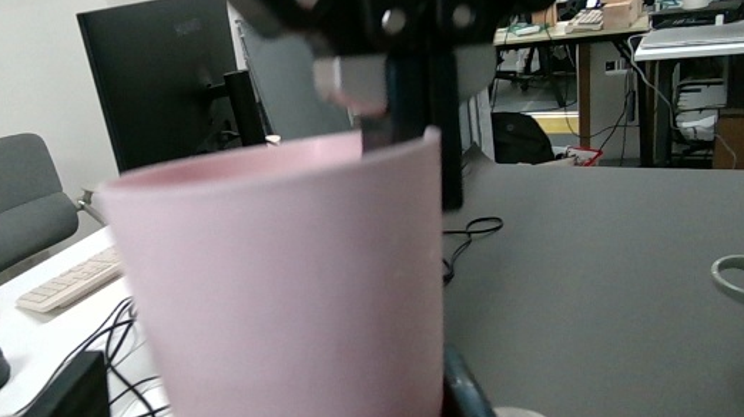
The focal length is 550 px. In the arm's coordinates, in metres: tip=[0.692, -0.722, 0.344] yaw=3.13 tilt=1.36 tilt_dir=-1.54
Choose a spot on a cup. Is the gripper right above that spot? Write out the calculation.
Cup: at (285, 326)
Going straight down, the gripper lands at: (269, 383)
Gap right in the picture: about 0.018 m
Gap up in the picture: about -0.055 m, after correcting for the viewing angle (in raw pixels, the point is above the landing spot)
Picture right, in the arm's axes = (cos(yaw), sin(yaw)) = (cos(3.13), sin(3.13)) = (-1.000, 0.012)
Picture up, in the arm's axes = (-sin(yaw), cos(yaw)) = (-0.012, -1.000)
Move = gap right * picture right + gap up * picture up = 0.018 * (-1.000, 0.012) + (-0.055) * (-0.012, -1.000) = (-0.017, 0.055) m
Goal = tip + move = (0.692, -0.722) + (-0.017, 0.055) = (0.675, -0.667) m
Distance to move = sqrt((-0.017)^2 + 0.055^2) = 0.058 m
Lined up (within 0.02 m)? 0.058 >= 0.02, so no
